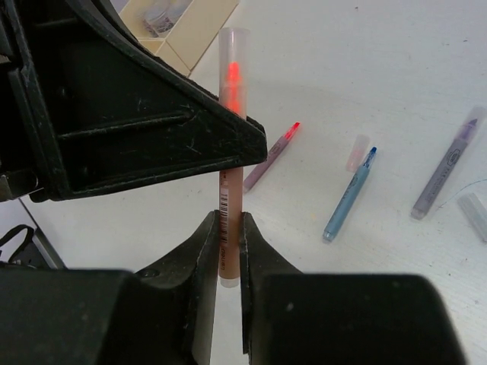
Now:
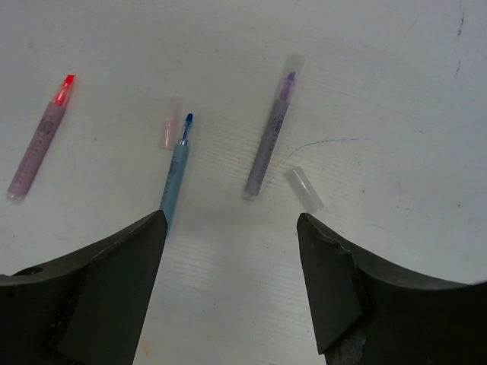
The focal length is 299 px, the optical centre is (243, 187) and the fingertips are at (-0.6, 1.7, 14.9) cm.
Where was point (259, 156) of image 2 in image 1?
[431, 181]
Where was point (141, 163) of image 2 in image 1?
[329, 178]
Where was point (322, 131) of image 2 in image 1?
out of view
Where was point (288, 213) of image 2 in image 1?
[458, 237]
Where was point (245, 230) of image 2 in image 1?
[408, 243]
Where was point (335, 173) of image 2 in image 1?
out of view
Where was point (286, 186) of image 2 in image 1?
[458, 213]
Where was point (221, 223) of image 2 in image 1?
[386, 233]
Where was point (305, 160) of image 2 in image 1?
[482, 193]
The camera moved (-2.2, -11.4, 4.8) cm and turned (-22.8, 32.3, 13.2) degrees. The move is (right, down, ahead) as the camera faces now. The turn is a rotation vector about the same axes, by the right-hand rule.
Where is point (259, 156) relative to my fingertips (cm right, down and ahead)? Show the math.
Match in image 1: (431, 181)
Lens distortion: small
With the camera's turn undone = (431, 181) rotated by (22.8, -32.3, -13.2) degrees = (231, 40)
Parallax in y = 40 - 156 = -116 px
Pixels from centre = 40 - 187 = -147 px
Depth = (focal length · move down - pixels from centre · move ahead) / parallax = (299 · (-11.4) - (-147) · 4.8) / (-116) = (-3408.6 - (-705.6)) / (-116) = -2703 / (-116) = 23.3 cm
Right of the camera = (x - centre x) · depth / focal length = (259 - 243) · 23.3 / 299 = 1.2 cm
Down from the camera = (y - centre y) · depth / focal length = (156 - 187) · 23.3 / 299 = -2.4 cm
Offset = (right, down, depth) - fingertips = (1.2, -2.4, 23.3) - (-0.6, 1.7, 14.9) = (1.8, -4.1, 8.4) cm
If I closed now, would that point be between the fingertips? no
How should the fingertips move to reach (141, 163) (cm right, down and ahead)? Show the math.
Match in image 1: (329, 178)
Lens distortion: small
With the camera's turn undone = (329, 178) rotated by (22.8, -32.3, -13.2) degrees = (134, 47)
Parallax in y = 47 - 163 = -116 px
Pixels from centre = 47 - 187 = -140 px
Depth = (focal length · move down - pixels from centre · move ahead) / parallax = (299 · (-11.4) - (-140) · 4.8) / (-116) = (-3408.6 - (-672)) / (-116) = -2736.6 / (-116) = 23.6 cm
Right of the camera = (x - centre x) · depth / focal length = (141 - 243) · 23.6 / 299 = -8.1 cm
Down from the camera = (y - centre y) · depth / focal length = (163 - 187) · 23.6 / 299 = -1.9 cm
Offset = (right, down, depth) - fingertips = (-8.1, -1.9, 23.6) - (-0.6, 1.7, 14.9) = (-7.5, -3.6, 8.7) cm
If I closed now, would that point be between the fingertips? no
